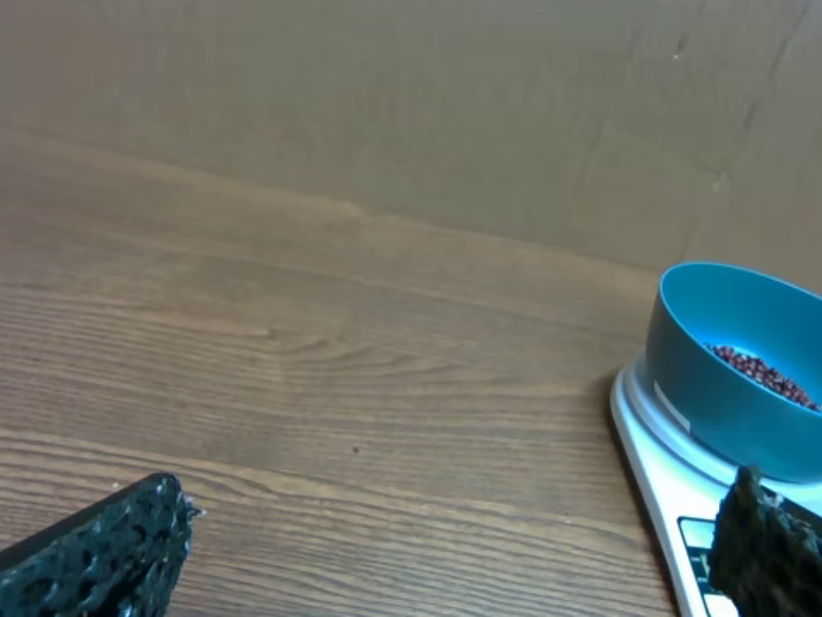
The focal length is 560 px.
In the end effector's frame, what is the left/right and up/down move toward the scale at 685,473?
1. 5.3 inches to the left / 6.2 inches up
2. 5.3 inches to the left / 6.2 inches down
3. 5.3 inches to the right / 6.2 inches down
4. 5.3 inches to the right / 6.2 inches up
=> 3. 5.3 inches to the right / 6.2 inches down
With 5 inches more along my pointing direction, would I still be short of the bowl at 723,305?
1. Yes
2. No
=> 1. Yes
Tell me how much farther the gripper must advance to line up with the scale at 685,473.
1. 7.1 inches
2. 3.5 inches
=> 1. 7.1 inches
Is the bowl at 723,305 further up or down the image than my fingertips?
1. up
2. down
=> 1. up
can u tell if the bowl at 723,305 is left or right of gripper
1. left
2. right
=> 2. right
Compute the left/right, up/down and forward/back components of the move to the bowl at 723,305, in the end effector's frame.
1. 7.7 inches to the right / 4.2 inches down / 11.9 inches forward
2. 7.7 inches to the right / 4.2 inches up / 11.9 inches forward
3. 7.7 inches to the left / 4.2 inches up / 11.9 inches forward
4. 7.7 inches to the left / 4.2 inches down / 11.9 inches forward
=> 1. 7.7 inches to the right / 4.2 inches down / 11.9 inches forward
